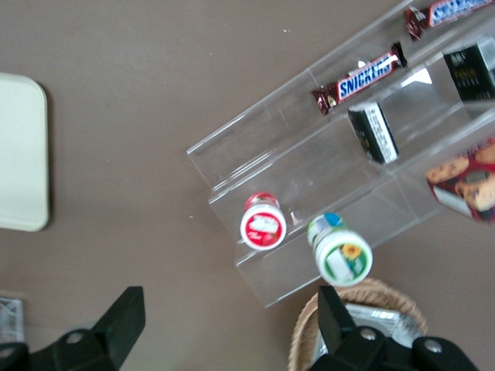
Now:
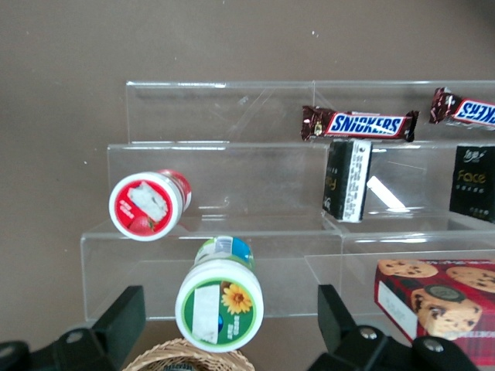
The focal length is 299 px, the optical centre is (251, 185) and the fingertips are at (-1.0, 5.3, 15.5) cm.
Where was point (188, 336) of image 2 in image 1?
[336, 283]
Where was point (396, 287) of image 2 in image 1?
[444, 188]
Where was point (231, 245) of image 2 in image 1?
[326, 220]
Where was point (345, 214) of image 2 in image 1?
[385, 158]
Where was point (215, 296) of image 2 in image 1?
[338, 256]
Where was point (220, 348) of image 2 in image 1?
[356, 280]
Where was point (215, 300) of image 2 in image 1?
[339, 258]
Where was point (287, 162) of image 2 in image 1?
[325, 142]
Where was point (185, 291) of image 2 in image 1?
[321, 262]
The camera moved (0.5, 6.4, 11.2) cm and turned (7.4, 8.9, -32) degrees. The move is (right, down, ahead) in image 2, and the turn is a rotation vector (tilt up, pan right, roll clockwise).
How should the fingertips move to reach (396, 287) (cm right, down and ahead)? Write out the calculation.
In image 1: (444, 188)
Lens distortion: small
With the camera's turn undone = (444, 188) rotated by (-7.4, -8.9, 32) degrees = (352, 309)
Disparity in x = 352 − 396 = -44 px
Pixels from centre = 352 − 251 = 101 px
Depth = (focal length × move right − pixels from centre × move ahead) / disparity = (299 × 0.5 − 101 × 11.2) / (-44) = (149.5 − 1131.2) / (-44) = -981.7 / (-44) = 22.3 cm
Right of the camera = (x − centre x) × depth / focal length = (396 − 251) × 22.3 / 299 = 10.8 cm
Down from the camera = (y − centre y) × depth / focal length = (287 − 185) × 22.3 / 299 = 7.6 cm
From the fingertips = (right, down, depth) − fingertips = (10.8, 7.6, 22.3) − (-1.0, 5.3, 15.5) = (11.8, 2.3, 6.8) cm
Is that point where the fingertips would close? no
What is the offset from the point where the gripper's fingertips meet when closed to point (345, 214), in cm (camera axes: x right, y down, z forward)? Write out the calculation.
In image 1: (385, 158)
Lens distortion: small
With the camera's turn undone = (385, 158) rotated by (-7.4, -8.9, 32) degrees = (320, 255)
Disparity in y = 255 − 214 = 41 px
Pixels from centre = 255 − 185 = 70 px
Depth = (focal length × move down − pixels from centre × move ahead) / disparity = (299 × 6.4 − 70 × 11.2) / 41 = (1913.6 − 784) / 41 = 1129.6 / 41 = 27.6 cm
Right of the camera = (x − centre x) × depth / focal length = (345 − 251) × 27.6 / 299 = 8.7 cm
Down from the camera = (y − centre y) × depth / focal length = (214 − 185) × 27.6 / 299 = 2.7 cm
From the fingertips = (right, down, depth) − fingertips = (8.7, 2.7, 27.6) − (-1.0, 5.3, 15.5) = (9.7, -2.6, 12.1) cm
Is that point where the fingertips would close? no
